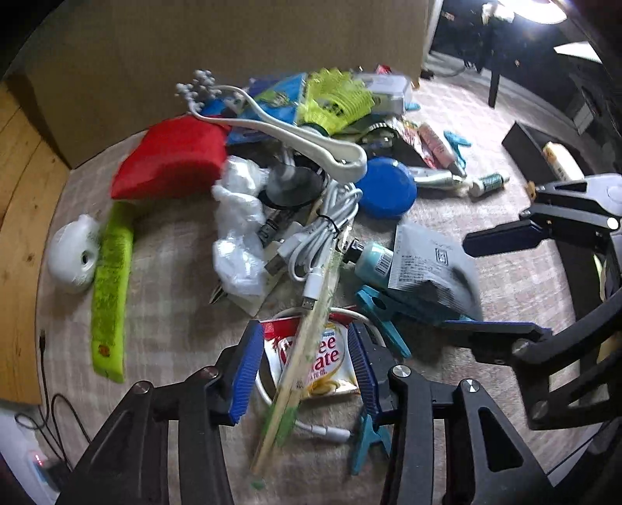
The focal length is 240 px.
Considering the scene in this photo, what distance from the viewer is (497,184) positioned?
0.587ft

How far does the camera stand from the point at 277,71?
21.5 centimetres

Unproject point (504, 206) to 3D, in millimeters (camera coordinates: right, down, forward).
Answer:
(205, -58, 182)

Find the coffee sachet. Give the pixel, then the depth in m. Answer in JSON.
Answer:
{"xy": [334, 360], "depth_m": 0.137}

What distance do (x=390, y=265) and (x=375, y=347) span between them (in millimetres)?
61

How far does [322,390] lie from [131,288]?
16.4 cm

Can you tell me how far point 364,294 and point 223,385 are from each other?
0.098 metres

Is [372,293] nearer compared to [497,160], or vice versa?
[372,293]

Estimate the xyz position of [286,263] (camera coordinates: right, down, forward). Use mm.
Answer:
(-12, 1, 137)

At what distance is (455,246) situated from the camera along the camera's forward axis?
0.155 metres

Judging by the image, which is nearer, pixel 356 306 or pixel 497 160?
pixel 356 306

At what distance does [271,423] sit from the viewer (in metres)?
0.110

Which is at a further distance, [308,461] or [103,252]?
[103,252]

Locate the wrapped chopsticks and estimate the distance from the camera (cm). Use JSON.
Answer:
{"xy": [299, 373], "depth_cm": 12.4}

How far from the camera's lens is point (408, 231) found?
0.527ft

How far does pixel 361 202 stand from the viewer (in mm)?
167

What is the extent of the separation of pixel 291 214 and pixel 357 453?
0.557 feet

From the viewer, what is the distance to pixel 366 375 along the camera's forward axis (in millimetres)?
82

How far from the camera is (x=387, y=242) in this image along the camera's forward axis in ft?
0.551
